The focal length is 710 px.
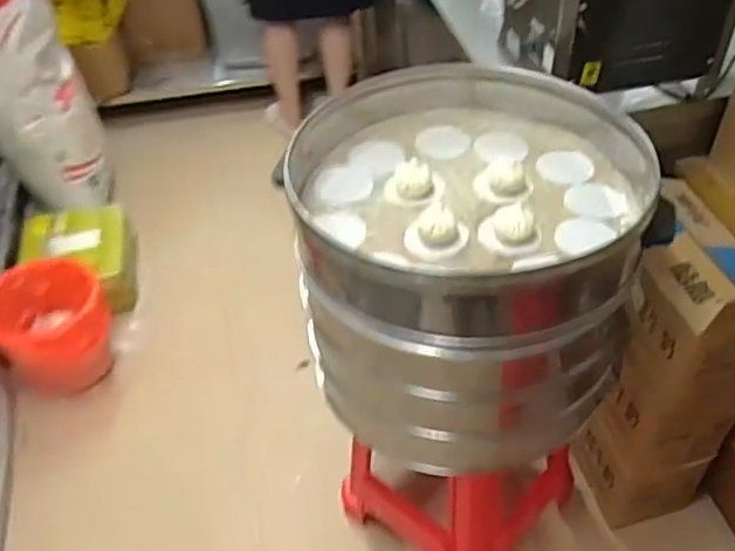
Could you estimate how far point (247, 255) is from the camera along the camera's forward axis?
7.287 ft

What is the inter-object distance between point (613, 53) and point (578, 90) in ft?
0.775

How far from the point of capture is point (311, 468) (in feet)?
5.212

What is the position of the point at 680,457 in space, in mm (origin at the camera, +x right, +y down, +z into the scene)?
(608, 354, 1306)

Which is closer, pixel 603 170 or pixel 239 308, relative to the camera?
pixel 603 170

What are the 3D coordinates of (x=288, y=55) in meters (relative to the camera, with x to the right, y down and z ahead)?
(-0.248, -0.719, 2.434)

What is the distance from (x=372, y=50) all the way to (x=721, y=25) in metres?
1.568

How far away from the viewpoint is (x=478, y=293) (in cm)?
94.2

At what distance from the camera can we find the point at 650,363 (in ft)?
4.027

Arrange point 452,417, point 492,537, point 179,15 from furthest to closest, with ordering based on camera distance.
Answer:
point 179,15 → point 492,537 → point 452,417

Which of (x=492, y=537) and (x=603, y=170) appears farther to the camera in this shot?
(x=492, y=537)

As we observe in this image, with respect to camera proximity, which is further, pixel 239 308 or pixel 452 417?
pixel 239 308

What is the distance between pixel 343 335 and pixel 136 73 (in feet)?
6.300

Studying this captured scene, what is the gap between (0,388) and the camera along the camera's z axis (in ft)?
5.679

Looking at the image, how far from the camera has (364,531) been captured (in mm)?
1507

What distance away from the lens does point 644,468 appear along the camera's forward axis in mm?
1333

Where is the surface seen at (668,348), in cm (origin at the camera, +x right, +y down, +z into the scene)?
(50.5, 12.1, 113.9)

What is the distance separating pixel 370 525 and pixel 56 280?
98.9cm

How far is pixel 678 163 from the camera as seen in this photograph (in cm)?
140.6

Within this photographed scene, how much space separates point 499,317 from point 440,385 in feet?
0.439

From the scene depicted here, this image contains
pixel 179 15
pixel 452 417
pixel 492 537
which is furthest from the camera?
pixel 179 15

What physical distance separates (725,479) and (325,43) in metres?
1.818

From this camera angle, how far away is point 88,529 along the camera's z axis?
58.98 inches
